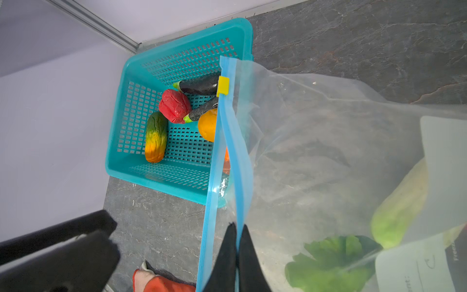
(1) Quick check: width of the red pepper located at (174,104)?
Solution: I'd estimate 7.3cm.
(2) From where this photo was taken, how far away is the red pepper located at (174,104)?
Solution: Its depth is about 37.0cm.
